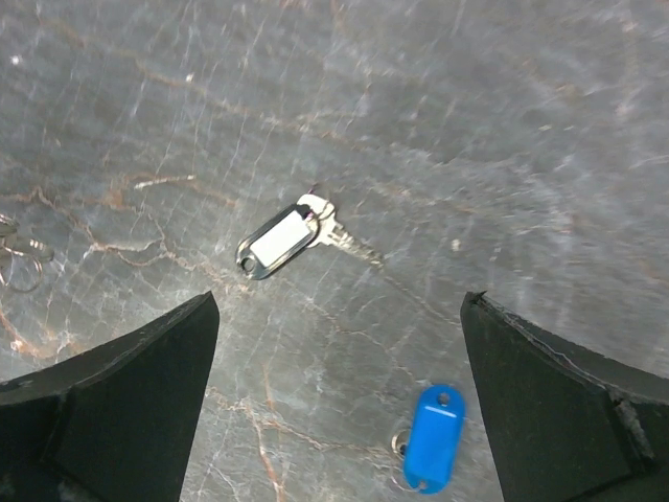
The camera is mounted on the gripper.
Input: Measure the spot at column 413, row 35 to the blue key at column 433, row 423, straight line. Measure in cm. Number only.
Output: 19.6
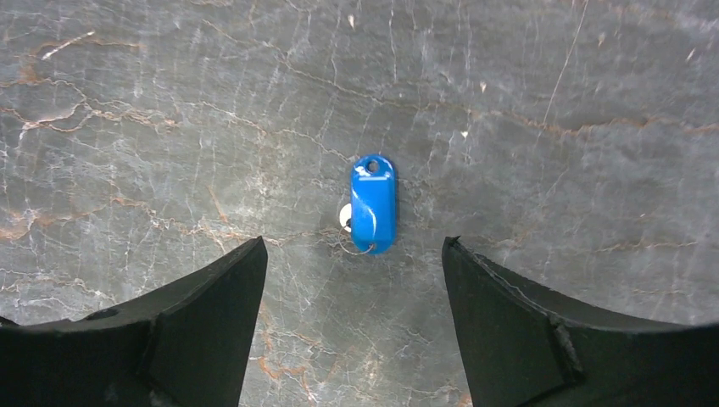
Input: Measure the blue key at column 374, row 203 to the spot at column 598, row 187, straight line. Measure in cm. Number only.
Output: 10.7
